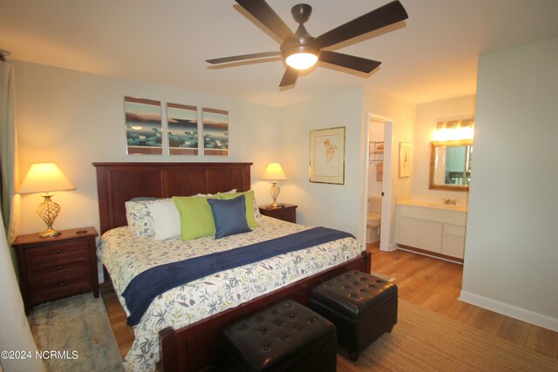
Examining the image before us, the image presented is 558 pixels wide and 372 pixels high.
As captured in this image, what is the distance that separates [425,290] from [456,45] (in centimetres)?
253

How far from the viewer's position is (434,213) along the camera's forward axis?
3828 mm

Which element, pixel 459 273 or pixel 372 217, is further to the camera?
pixel 372 217

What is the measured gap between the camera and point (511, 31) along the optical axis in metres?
2.04

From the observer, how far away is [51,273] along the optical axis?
2.47 meters

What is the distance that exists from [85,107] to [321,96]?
3.04m

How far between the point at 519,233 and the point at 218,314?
2730 mm

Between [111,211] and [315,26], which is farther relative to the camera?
[111,211]

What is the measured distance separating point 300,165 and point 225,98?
5.30 feet

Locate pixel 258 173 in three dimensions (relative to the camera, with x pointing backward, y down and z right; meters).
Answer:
(-4.38, -0.21, -0.35)

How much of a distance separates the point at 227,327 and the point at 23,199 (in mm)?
2574

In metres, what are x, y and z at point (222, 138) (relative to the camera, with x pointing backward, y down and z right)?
(-3.91, -0.74, -0.86)

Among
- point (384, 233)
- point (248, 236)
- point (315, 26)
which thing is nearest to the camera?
point (315, 26)

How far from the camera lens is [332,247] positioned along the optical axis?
237 cm

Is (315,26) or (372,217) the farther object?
(372,217)

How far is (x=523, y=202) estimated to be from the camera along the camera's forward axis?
7.61 feet

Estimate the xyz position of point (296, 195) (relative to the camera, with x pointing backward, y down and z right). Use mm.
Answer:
(-4438, 167, 311)

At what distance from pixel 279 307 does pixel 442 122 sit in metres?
3.93

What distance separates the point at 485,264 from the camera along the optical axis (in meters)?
2.57

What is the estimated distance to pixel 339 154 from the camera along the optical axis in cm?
370

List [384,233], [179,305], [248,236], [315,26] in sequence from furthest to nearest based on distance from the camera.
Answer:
[384,233], [248,236], [315,26], [179,305]

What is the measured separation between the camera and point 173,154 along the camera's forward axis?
136 inches

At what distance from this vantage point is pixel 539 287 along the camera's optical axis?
7.47 ft
